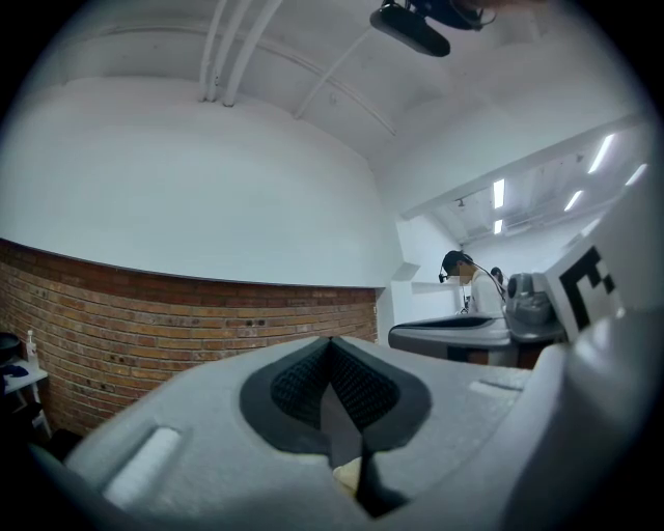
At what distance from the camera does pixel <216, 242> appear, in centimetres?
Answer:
Approx. 67.5 centimetres
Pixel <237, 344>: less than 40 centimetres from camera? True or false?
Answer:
False
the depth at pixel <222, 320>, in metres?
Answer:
Approx. 0.713 metres
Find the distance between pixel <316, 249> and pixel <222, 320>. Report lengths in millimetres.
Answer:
Approx. 709 millimetres
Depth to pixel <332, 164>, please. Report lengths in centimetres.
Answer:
Approx. 134.2 centimetres
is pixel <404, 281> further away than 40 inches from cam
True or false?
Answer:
True
